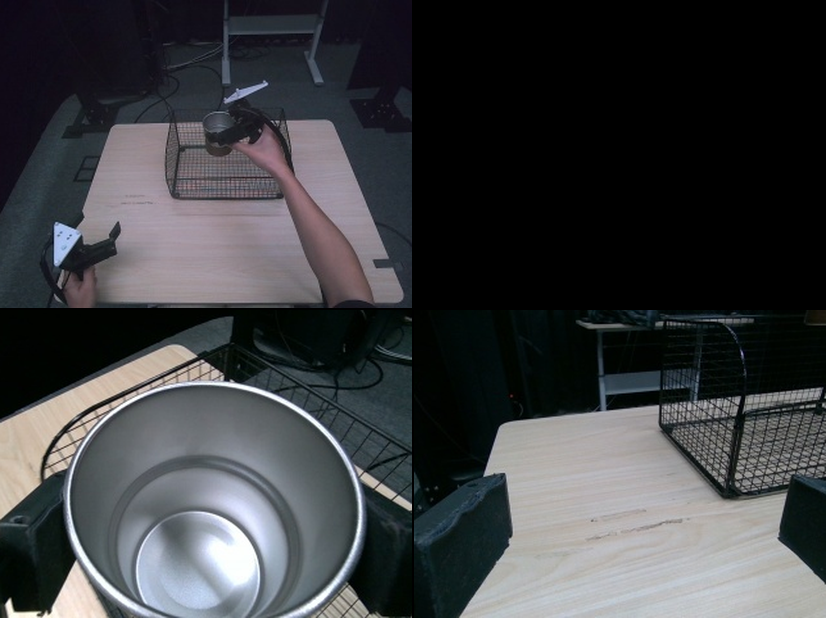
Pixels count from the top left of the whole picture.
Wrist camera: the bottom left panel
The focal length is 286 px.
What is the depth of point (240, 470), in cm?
10.5
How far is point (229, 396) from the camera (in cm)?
8.7
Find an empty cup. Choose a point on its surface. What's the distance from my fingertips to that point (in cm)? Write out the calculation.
Where the fingertips would meet: at (193, 477), depth ≈ 11.2 cm
Empty cup: at (214, 505), depth ≈ 11.9 cm
Ahead = object depth - fingertip depth = 11.9 - 11.2 = 0.7 cm
Right of the fingertips ≈ 1.0 cm
Down from the fingertips ≈ 1.2 cm
Distance = √(ahead² + right² + down²) = √(0.7² + 1.0² + 1.2²) = 1.7 cm
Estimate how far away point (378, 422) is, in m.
1.325
